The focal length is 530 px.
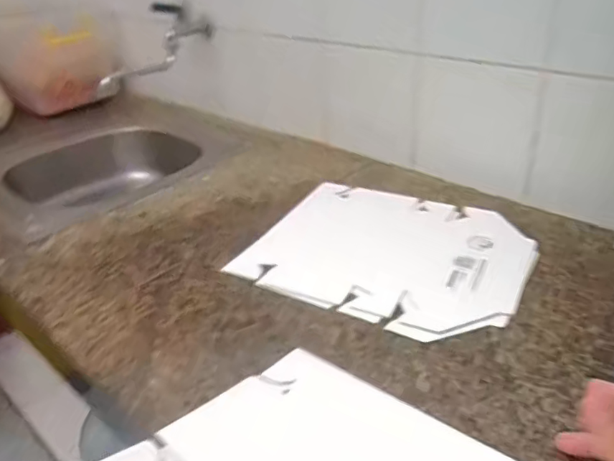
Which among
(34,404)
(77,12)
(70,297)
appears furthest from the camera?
(34,404)

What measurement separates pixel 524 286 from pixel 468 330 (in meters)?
0.11

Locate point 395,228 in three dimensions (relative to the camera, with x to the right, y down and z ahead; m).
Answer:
(0.126, -0.003, 0.758)

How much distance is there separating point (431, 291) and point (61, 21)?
106.2 cm

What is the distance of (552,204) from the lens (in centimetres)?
78.1

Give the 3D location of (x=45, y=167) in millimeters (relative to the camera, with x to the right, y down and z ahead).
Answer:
(-565, -136, 1155)

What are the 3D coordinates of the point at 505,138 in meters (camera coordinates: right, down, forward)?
(0.296, -0.137, 0.798)

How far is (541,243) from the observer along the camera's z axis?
711mm

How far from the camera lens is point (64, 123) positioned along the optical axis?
1.26 m

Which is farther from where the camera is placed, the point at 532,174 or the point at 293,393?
the point at 532,174

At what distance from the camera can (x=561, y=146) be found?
0.74 metres

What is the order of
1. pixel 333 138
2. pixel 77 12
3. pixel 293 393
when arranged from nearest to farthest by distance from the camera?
1. pixel 293 393
2. pixel 333 138
3. pixel 77 12

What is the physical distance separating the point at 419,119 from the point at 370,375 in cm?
50.7

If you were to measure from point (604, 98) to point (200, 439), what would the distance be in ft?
2.05

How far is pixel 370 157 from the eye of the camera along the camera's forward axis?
97.7 centimetres

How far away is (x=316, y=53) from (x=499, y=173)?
1.242 feet

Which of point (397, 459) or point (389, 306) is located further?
point (389, 306)

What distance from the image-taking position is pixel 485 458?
43.8 cm

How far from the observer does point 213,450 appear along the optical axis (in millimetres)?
441

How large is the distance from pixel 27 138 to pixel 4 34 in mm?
219

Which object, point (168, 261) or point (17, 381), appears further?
point (17, 381)

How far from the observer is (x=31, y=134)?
1190 millimetres

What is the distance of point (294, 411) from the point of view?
1.596 ft
